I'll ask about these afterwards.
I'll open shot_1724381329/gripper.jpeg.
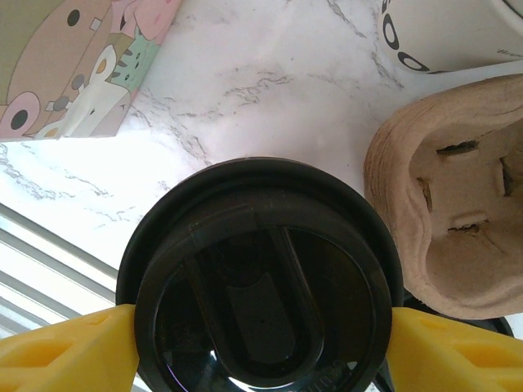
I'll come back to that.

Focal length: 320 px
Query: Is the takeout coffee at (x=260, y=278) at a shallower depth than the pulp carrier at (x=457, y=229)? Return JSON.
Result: {"estimate": true}
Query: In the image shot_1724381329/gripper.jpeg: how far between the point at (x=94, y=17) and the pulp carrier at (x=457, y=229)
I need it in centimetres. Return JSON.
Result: {"estimate_cm": 20.5}
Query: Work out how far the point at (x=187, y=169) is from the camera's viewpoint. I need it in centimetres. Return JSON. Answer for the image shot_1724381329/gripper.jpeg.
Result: {"estimate_cm": 21.6}
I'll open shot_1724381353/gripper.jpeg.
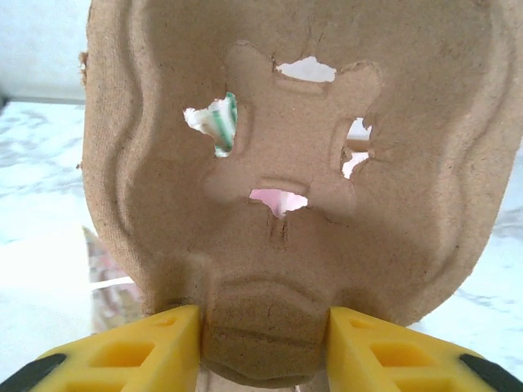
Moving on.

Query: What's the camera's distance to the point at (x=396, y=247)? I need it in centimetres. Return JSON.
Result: {"estimate_cm": 9.1}
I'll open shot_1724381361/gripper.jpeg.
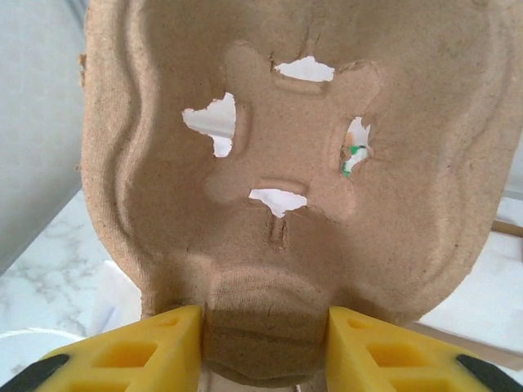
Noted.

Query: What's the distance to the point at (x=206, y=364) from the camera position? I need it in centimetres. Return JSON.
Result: {"estimate_cm": 8.9}
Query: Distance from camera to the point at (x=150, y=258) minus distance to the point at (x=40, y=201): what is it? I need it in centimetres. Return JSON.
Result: {"estimate_cm": -63.6}
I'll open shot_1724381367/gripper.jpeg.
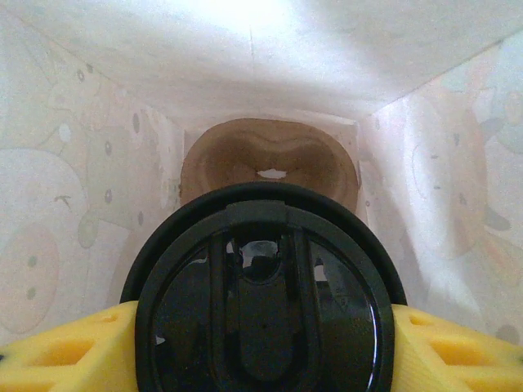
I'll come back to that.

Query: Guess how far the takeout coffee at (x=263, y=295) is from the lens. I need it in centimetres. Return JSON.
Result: {"estimate_cm": 8.6}
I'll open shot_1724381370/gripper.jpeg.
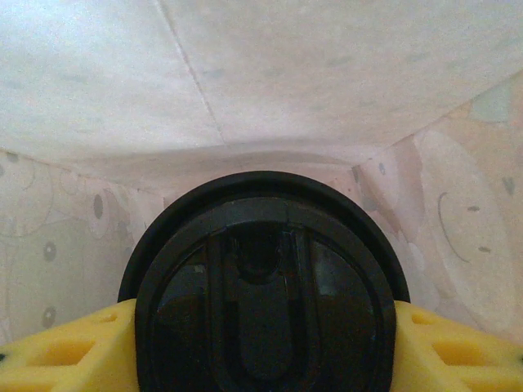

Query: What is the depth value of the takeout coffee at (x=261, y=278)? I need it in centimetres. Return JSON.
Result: {"estimate_cm": 8.3}
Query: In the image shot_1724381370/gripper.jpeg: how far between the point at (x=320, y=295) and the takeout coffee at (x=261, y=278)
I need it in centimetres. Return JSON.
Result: {"estimate_cm": 1.6}
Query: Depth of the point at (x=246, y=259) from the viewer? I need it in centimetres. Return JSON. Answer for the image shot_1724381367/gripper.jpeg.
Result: {"estimate_cm": 9.0}
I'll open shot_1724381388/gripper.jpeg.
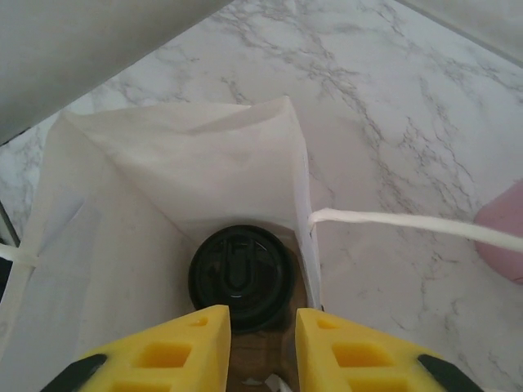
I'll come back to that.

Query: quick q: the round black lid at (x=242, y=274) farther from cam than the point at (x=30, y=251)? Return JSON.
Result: {"estimate": true}
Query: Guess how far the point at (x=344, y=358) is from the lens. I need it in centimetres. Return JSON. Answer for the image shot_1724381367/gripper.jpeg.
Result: {"estimate_cm": 8.4}
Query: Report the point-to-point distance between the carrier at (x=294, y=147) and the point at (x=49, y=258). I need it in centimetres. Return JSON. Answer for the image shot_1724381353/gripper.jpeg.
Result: {"estimate_cm": 58.1}
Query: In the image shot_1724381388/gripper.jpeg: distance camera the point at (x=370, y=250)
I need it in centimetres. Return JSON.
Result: {"estimate_cm": 38.1}
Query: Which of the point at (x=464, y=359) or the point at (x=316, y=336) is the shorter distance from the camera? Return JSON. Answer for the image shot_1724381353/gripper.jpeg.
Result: {"estimate": "point at (x=464, y=359)"}
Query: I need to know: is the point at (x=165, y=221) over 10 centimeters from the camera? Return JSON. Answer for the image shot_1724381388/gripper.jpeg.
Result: {"estimate": true}
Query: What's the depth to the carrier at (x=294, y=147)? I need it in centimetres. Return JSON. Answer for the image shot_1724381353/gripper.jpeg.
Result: {"estimate_cm": 9.8}
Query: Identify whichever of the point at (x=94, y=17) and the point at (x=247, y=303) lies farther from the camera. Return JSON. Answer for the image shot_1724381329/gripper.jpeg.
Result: {"estimate": "point at (x=94, y=17)"}
